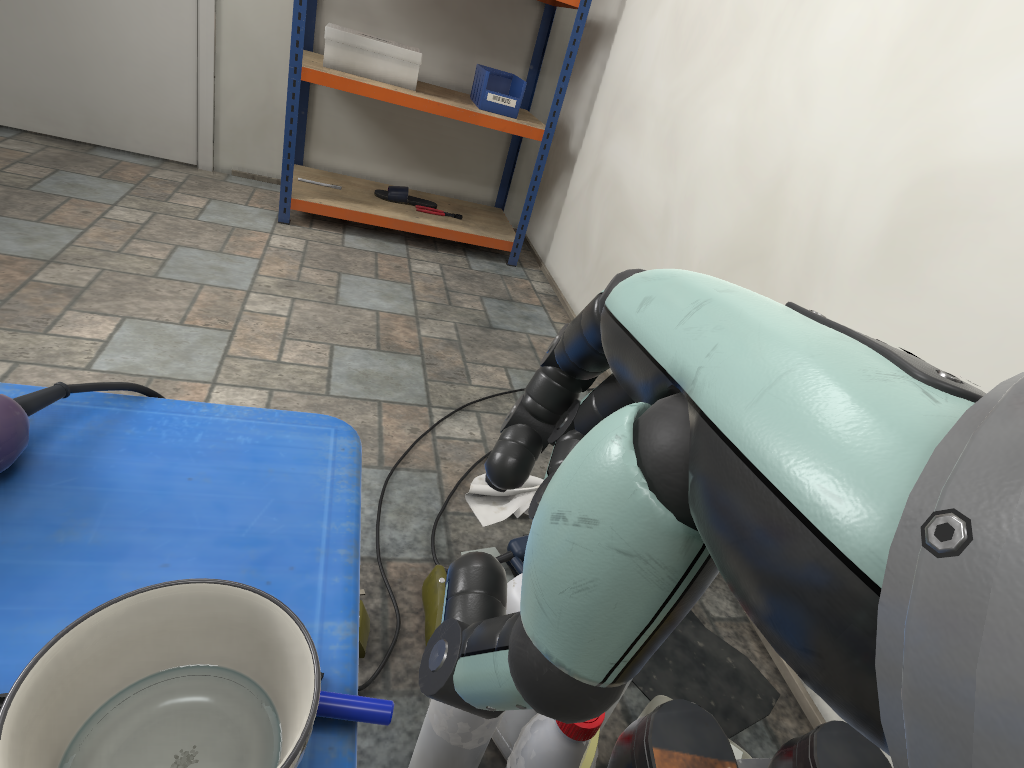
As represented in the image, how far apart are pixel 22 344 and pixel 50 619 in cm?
123.1

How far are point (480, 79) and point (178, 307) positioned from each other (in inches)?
52.14

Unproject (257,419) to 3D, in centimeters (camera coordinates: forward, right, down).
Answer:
(46.6, -19.7, 2.7)

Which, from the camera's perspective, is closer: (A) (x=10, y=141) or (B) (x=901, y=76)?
(B) (x=901, y=76)

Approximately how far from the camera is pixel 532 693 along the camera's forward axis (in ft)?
0.344

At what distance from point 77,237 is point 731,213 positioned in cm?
172.7

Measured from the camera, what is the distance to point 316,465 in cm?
44.1

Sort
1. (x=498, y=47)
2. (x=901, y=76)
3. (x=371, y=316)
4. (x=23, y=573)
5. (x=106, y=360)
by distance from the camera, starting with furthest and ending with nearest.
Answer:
(x=498, y=47)
(x=371, y=316)
(x=106, y=360)
(x=901, y=76)
(x=23, y=573)

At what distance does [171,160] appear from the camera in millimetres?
2413

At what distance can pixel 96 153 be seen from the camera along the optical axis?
2260 millimetres

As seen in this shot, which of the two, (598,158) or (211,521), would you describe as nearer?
(211,521)

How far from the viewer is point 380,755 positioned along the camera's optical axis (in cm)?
75.8

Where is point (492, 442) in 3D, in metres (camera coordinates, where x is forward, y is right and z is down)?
(1.380, -0.045, 0.134)

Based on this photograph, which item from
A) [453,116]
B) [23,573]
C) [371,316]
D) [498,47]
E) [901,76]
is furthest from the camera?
[498,47]

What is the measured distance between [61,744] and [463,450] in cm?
109.3

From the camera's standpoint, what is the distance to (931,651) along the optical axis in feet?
0.153

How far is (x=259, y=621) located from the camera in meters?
0.270

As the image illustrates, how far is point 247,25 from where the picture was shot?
2200mm

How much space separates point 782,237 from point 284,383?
1.092 m

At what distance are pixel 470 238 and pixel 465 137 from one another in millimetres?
539

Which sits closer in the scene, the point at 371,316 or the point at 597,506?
the point at 597,506

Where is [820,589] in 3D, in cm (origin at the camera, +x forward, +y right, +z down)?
(6.0, 3.1, 2.1)

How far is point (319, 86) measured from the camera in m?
2.350
